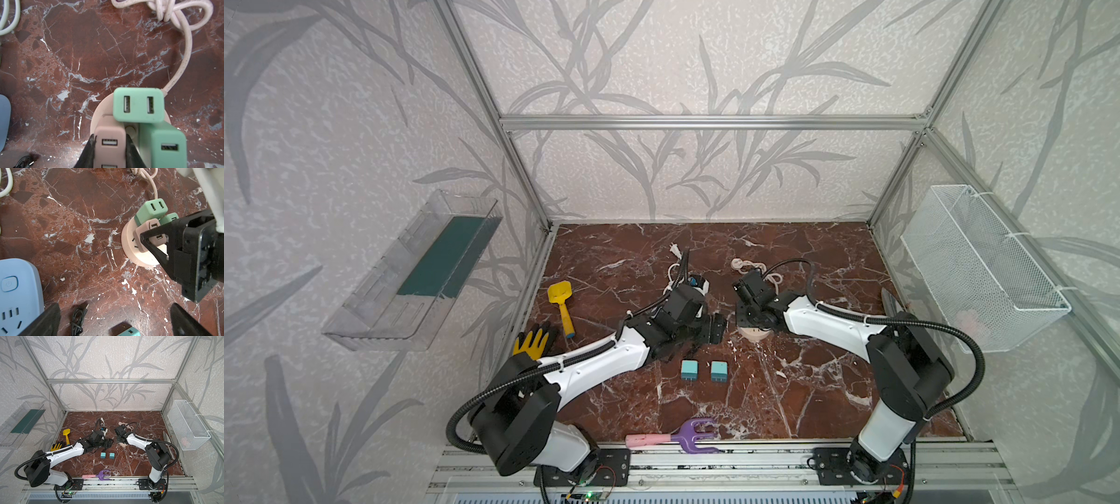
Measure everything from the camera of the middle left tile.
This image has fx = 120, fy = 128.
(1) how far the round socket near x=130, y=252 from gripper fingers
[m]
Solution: 0.13 m
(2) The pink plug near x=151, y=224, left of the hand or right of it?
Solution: Right
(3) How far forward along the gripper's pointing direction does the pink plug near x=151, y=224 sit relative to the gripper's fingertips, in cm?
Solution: 12 cm
